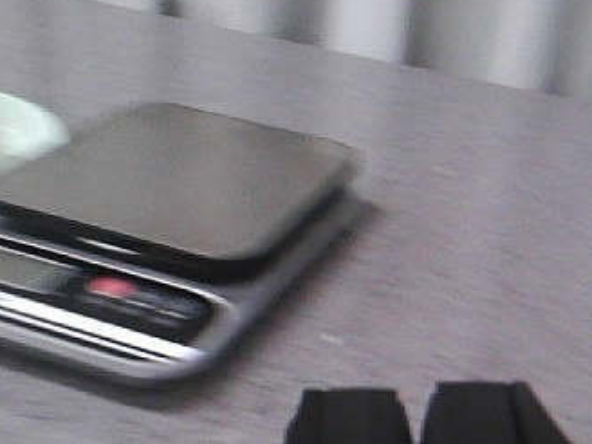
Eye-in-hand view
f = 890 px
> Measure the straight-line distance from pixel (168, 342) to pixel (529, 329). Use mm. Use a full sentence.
The segment joining pixel (168, 342) and pixel (529, 329) has a length of 163 mm.
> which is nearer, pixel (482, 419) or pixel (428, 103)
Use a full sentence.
Between pixel (482, 419) and pixel (428, 103), the one more in the foreground is pixel (482, 419).
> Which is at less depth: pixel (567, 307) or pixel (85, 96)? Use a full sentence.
Checking pixel (567, 307) against pixel (85, 96), the one with less depth is pixel (567, 307).
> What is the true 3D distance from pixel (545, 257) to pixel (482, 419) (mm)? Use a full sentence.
The direct distance between pixel (545, 257) and pixel (482, 419) works out to 373 mm.
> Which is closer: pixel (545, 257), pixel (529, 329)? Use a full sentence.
Comparing pixel (545, 257) and pixel (529, 329), the smaller distance from the camera belongs to pixel (529, 329).
